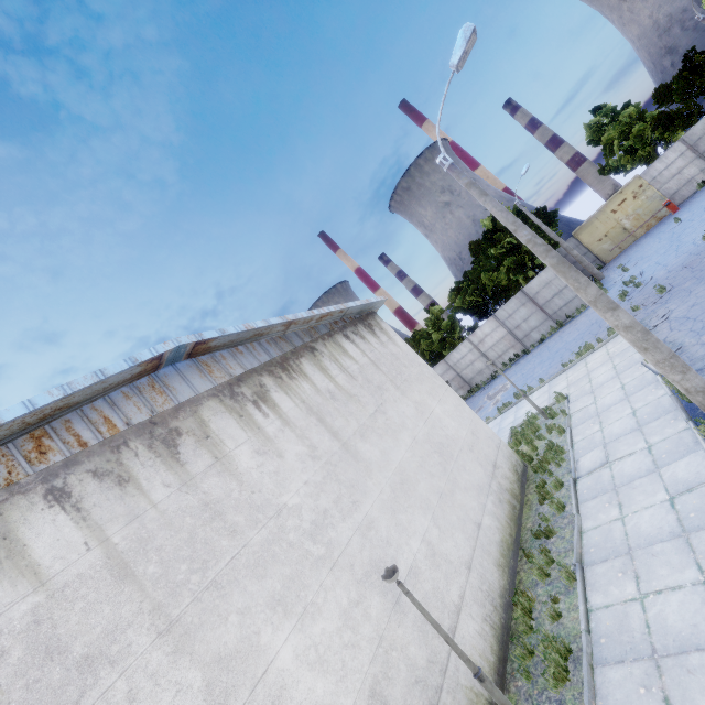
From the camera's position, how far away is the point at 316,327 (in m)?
10.7

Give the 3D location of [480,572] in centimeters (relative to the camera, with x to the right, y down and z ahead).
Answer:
(297, 508, 815)

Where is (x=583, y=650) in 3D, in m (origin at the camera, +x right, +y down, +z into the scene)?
(3.88, 5.01, 5.92)

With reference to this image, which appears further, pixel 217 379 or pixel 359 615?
pixel 217 379

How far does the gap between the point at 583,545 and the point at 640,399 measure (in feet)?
17.7

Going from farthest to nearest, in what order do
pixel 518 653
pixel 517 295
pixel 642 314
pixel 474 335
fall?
pixel 474 335 > pixel 517 295 > pixel 642 314 > pixel 518 653

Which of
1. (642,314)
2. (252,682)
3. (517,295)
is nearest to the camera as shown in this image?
(252,682)

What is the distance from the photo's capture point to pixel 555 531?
8.83 metres

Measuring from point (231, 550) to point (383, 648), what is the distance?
3.04 metres

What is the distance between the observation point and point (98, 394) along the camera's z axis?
5.72m

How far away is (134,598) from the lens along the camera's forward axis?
178 inches

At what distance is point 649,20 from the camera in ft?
236

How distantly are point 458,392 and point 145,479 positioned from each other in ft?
93.1

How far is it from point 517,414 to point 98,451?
17.4 m

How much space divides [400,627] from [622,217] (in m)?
34.7

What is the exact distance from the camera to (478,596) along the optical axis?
302 inches

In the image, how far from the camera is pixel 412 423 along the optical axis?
1037 centimetres

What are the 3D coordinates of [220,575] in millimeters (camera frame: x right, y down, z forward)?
(-1945, 3295, 5207)

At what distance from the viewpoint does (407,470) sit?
29.3 feet

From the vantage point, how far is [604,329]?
17.9m

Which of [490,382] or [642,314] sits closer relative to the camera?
[642,314]

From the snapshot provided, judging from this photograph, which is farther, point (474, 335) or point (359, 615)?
point (474, 335)

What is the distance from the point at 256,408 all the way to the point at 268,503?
6.63 feet
